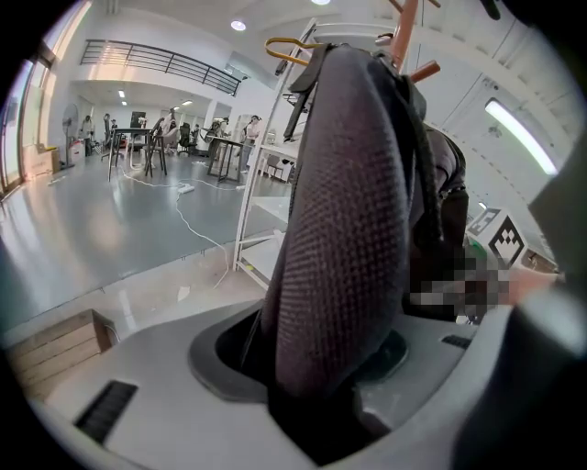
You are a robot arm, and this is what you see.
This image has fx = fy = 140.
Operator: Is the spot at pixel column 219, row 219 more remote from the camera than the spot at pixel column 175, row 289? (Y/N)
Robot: Y
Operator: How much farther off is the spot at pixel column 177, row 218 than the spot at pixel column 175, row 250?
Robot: Around 247 millimeters
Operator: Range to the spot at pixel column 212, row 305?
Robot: Around 807 millimeters
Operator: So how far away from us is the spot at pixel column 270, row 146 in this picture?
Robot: Around 696 millimeters
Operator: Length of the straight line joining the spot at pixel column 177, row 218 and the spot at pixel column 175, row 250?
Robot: Around 416 millimeters
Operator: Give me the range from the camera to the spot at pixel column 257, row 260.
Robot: Around 1102 millimeters
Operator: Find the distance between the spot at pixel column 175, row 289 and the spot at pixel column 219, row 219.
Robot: Around 714 millimeters
